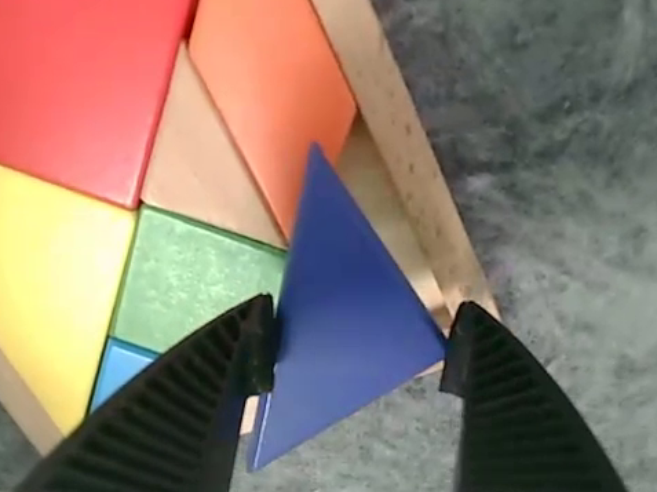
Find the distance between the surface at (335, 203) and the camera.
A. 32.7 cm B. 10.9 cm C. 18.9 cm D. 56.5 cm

B.

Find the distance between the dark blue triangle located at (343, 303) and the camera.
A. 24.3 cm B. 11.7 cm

B.

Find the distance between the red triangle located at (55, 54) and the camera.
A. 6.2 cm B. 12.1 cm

B.

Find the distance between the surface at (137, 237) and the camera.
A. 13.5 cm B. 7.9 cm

A.

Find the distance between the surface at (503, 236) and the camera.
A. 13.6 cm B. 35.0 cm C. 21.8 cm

A.

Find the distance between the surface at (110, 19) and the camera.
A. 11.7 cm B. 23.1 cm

A.

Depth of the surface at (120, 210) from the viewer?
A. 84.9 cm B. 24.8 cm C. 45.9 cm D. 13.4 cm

D.

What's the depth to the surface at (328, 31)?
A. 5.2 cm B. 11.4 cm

B.

